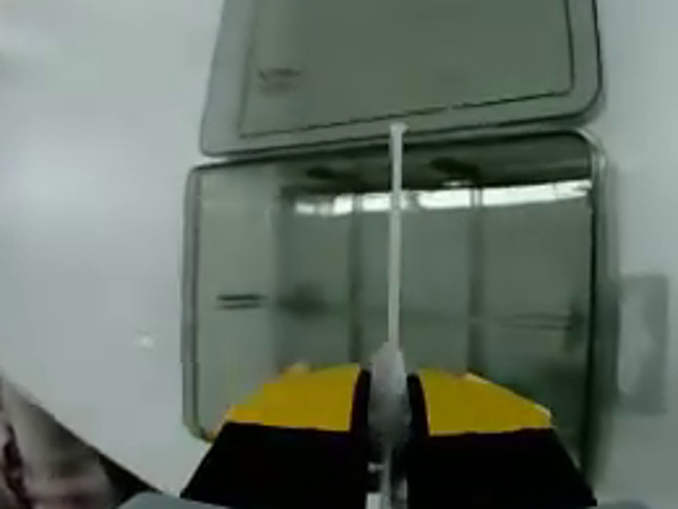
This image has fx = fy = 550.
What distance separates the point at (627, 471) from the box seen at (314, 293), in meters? About 0.145 meters, straight-line.
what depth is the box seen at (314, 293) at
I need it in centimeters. That's 24.0 centimeters.
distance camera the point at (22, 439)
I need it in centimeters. Roughly 82.9 centimeters from the viewpoint.
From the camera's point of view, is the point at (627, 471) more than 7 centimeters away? Yes.
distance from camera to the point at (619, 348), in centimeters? The camera is 12.5 centimeters from the point at (619, 348).
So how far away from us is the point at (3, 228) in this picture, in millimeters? 500 millimeters.
